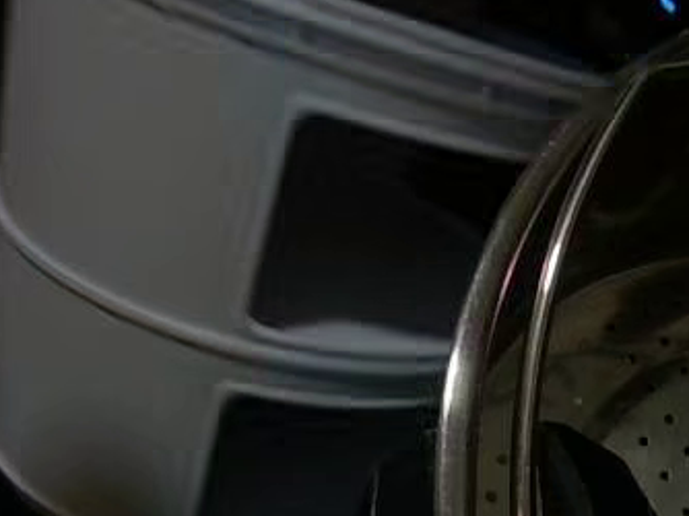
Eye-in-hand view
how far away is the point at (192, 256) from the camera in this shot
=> 279 mm
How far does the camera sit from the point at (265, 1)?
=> 246 mm
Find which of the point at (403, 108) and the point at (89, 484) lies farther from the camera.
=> The point at (89, 484)
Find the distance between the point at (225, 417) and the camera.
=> 307 mm
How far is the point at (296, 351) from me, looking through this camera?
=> 292 mm
